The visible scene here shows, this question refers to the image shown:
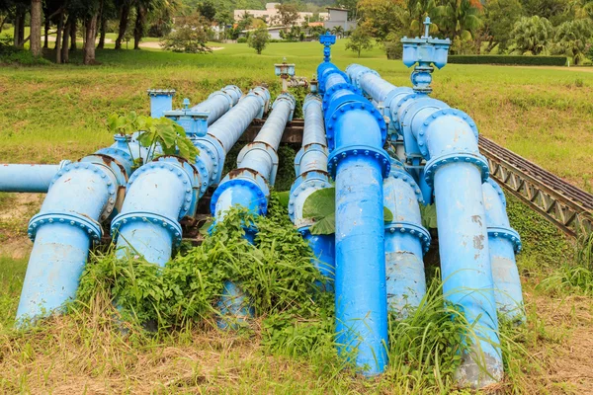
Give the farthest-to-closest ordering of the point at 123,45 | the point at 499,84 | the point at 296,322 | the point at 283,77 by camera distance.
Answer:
the point at 123,45
the point at 499,84
the point at 283,77
the point at 296,322

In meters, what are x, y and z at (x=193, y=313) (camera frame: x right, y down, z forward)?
(-0.85, 0.95, 4.91)

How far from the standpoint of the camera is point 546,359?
4523 mm

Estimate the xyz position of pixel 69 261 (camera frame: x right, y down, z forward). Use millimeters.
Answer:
(-1982, 557, 5227)

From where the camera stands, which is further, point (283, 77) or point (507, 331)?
point (283, 77)

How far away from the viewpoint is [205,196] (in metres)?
7.97

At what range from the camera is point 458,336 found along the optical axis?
4.31m

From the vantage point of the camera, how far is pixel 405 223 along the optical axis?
564 centimetres

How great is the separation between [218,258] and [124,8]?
109 ft

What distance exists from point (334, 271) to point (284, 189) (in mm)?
7258

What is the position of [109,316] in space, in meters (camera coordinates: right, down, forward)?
(-1.51, 0.96, 4.82)

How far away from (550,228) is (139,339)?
8.27 metres

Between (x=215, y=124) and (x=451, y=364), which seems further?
(x=215, y=124)

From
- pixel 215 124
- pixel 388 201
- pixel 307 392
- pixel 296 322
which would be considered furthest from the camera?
pixel 215 124

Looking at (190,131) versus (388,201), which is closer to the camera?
(388,201)

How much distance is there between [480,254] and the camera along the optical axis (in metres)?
4.63

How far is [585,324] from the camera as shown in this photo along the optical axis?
16.9ft

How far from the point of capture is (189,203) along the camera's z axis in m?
6.29

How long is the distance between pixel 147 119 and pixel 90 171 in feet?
2.91

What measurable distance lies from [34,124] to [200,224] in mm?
10937

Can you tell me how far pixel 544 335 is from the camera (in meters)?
4.83

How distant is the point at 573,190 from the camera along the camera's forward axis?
10773 mm

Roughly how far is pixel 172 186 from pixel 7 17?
3255 cm
